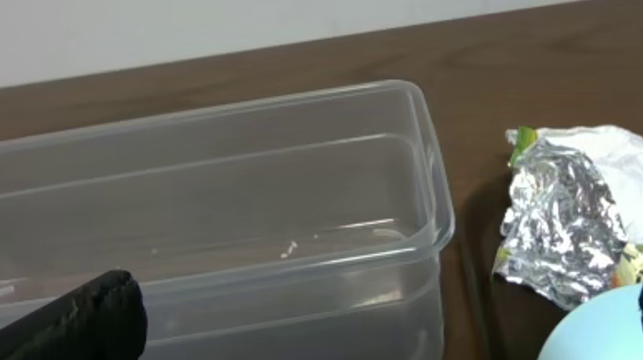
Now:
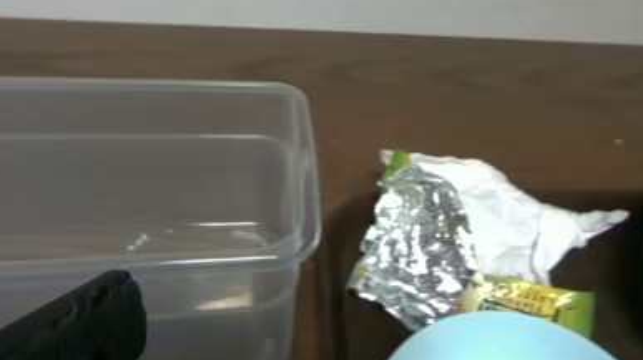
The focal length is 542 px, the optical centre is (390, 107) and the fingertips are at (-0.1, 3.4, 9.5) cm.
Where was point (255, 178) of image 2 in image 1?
[384, 175]
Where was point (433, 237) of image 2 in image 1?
[575, 213]
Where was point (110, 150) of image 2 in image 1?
[250, 168]
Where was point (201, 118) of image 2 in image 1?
[325, 126]
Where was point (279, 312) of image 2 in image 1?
[428, 302]
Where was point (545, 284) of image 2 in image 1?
out of view
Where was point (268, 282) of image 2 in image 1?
[413, 274]
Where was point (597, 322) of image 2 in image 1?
out of view
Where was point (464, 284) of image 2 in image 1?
[616, 257]
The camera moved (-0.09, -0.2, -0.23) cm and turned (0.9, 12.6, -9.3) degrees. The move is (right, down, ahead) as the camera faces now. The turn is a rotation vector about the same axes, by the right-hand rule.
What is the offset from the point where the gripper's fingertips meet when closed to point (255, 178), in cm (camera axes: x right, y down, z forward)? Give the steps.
In image 1: (384, 175)
Lens distortion: small
Without the rotation = (384, 175) rotated by (-0.9, -12.6, 9.3) degrees = (251, 174)
Disparity in x = 251 - 255 = -4 px, too small to triangulate
Depth by eye ~ 32.2 cm
Right of the camera = (x - centre x) * depth / focal length = (255 - 390) * 32.2 / 542 = -8.0 cm
Down from the camera = (y - centre y) * depth / focal length = (178 - 107) * 32.2 / 542 = 4.2 cm
From the fingertips = (right, down, depth) - fingertips = (-8.0, 4.2, 32.2) - (-0.1, 3.4, 9.5) = (-7.9, 0.8, 22.7) cm
Between the fingers? no
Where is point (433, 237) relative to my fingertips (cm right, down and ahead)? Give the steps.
In image 1: (575, 213)
Lens distortion: small
Without the rotation = (575, 213) rotated by (-0.9, -12.6, 9.3) degrees = (431, 235)
Disparity in x = 431 - 433 = -2 px, too small to triangulate
Depth by eye ~ 30.9 cm
Right of the camera = (x - centre x) * depth / focal length = (433 - 390) * 30.9 / 542 = 2.5 cm
Down from the camera = (y - centre y) * depth / focal length = (237 - 107) * 30.9 / 542 = 7.4 cm
From the fingertips = (right, down, depth) - fingertips = (2.5, 7.4, 30.9) - (-0.1, 3.4, 9.5) = (2.6, 4.0, 21.4) cm
Between the fingers? no
